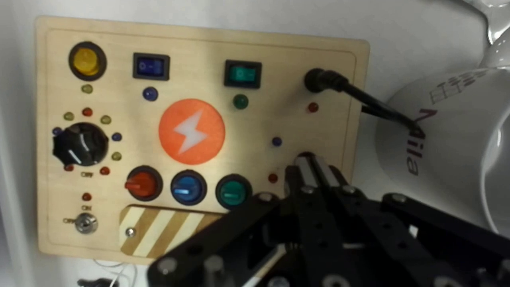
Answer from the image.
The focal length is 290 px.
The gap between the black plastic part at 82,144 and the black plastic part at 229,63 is 78 mm.
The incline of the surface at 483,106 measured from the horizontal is 87 deg.
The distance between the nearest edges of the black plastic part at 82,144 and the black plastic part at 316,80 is 121 mm.
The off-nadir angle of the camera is 9 deg.
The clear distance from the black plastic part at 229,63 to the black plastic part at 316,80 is 25 mm.
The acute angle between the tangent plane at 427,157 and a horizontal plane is 88 deg.
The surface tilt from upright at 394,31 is 90 deg.
